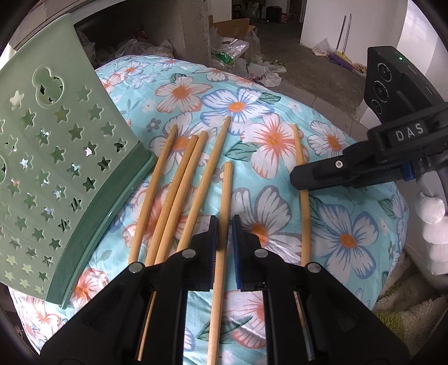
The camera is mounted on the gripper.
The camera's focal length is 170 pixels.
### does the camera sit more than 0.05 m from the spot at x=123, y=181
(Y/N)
Y

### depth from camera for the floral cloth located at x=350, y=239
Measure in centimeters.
About 10.5 cm

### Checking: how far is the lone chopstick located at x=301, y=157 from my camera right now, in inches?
About 5.6 in

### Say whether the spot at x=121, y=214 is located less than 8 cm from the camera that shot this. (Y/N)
N

